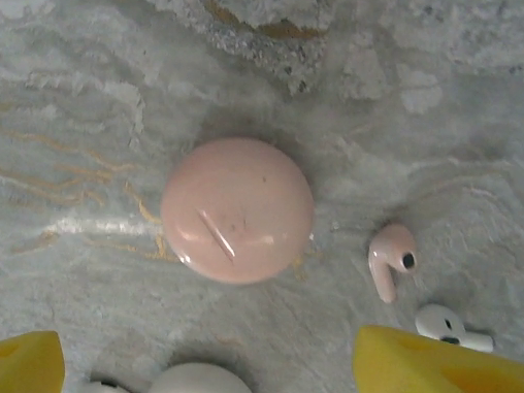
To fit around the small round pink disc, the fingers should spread 4.9 cm.
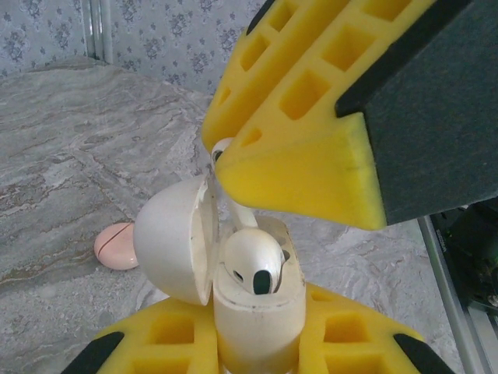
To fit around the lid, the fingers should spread 1.8 cm.
